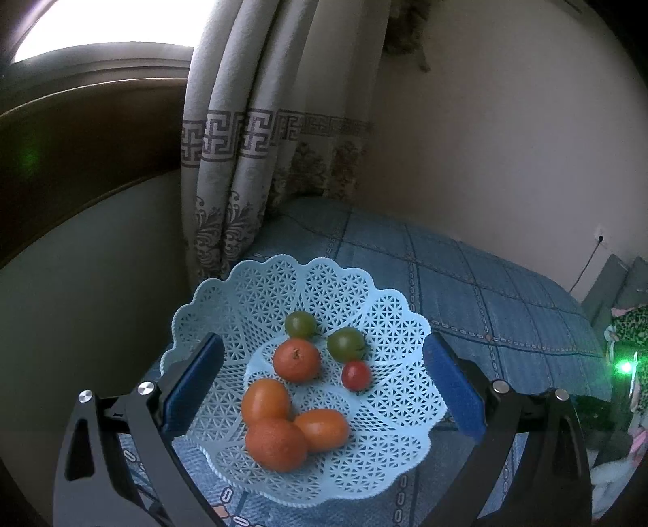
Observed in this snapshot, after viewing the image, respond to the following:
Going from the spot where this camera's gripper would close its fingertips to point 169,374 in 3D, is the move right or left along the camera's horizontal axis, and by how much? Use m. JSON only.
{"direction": "left", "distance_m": 0.054}

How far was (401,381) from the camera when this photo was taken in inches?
7.57

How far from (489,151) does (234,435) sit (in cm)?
128.9

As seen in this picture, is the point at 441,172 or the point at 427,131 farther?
the point at 441,172

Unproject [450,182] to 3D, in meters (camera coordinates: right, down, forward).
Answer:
(0.606, -0.389, 1.010)

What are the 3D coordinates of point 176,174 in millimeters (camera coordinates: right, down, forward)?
(-176, -111, 252)

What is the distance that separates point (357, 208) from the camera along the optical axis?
53.1cm

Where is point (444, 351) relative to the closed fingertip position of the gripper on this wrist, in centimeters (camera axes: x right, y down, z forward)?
(5.1, 0.0, -4.2)

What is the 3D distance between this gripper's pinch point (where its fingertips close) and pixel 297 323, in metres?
0.10

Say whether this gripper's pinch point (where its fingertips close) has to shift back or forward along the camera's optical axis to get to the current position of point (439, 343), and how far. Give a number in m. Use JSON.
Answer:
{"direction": "back", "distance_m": 0.035}

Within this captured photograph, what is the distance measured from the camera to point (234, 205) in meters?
0.24

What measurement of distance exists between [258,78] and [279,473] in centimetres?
31.3

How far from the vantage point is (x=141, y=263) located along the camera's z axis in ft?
0.78

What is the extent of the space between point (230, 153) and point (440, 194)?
1.09m

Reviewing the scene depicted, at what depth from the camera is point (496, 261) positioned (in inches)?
19.21

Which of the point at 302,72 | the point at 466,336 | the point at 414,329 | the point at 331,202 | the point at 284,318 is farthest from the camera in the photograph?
the point at 331,202

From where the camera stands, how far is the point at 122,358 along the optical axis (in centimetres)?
22.0

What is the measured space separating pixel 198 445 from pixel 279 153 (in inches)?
15.47

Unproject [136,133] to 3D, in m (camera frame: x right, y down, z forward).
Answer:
(-0.186, -0.133, 0.172)

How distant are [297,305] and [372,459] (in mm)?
164

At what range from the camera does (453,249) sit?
0.47m

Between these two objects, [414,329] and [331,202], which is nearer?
[414,329]

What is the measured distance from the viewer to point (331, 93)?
439 mm

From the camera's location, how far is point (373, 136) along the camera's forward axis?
3.299 ft

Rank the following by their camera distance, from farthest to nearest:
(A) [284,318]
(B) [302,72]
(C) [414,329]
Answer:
(B) [302,72] > (A) [284,318] > (C) [414,329]

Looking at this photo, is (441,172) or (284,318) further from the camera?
(441,172)

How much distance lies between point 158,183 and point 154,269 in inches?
4.16
